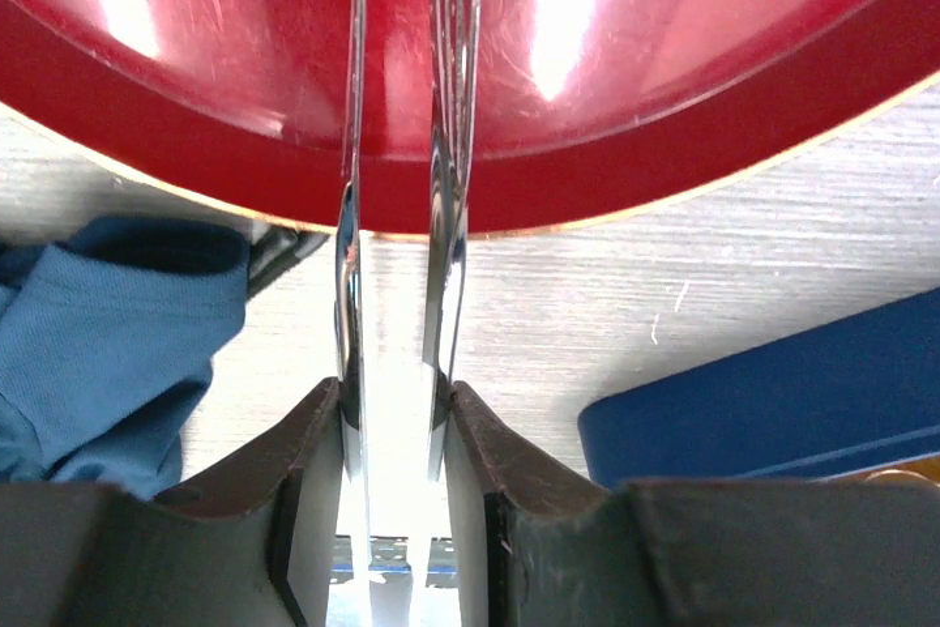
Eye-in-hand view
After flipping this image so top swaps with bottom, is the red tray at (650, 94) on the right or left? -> Right.
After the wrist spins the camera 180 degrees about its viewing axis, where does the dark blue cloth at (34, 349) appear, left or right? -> Right.
